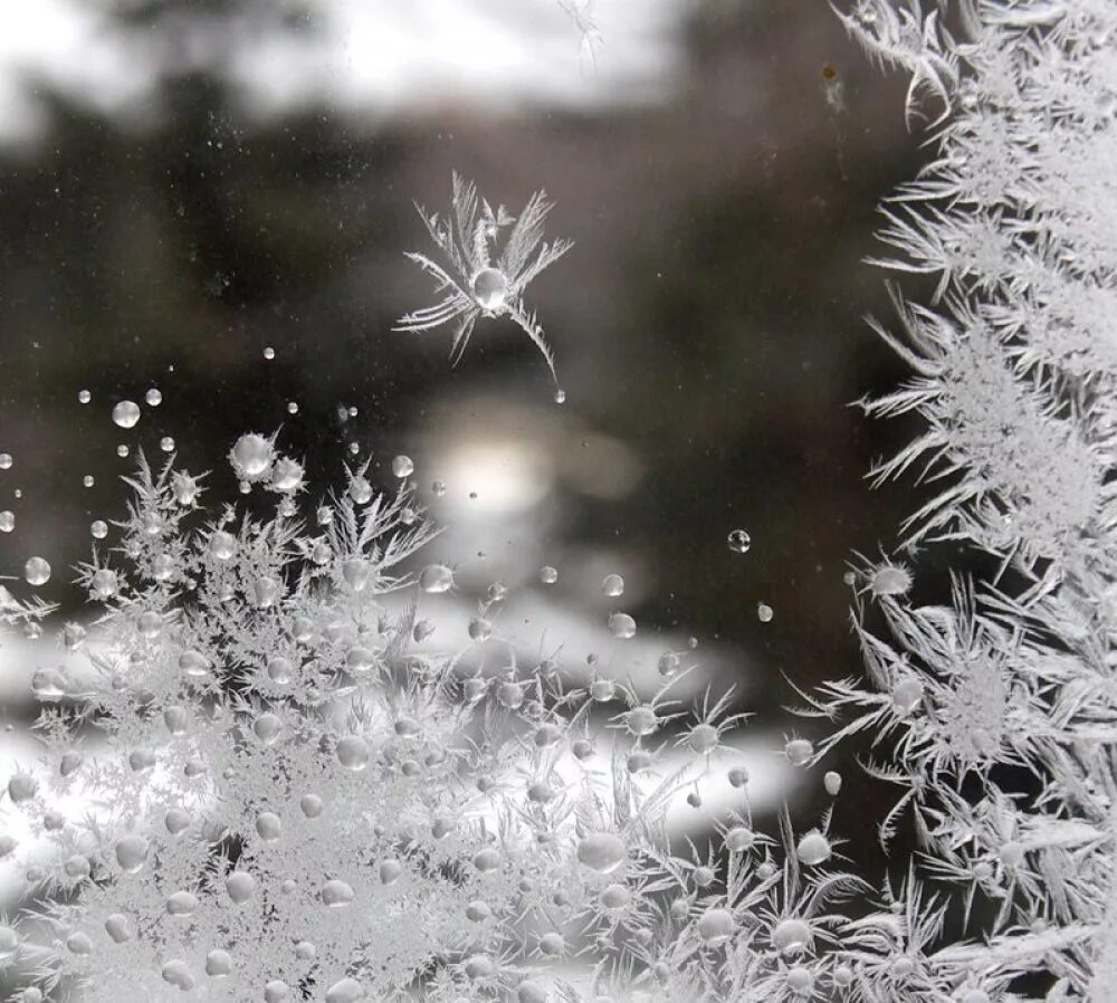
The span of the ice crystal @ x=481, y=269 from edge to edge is 15 mm.
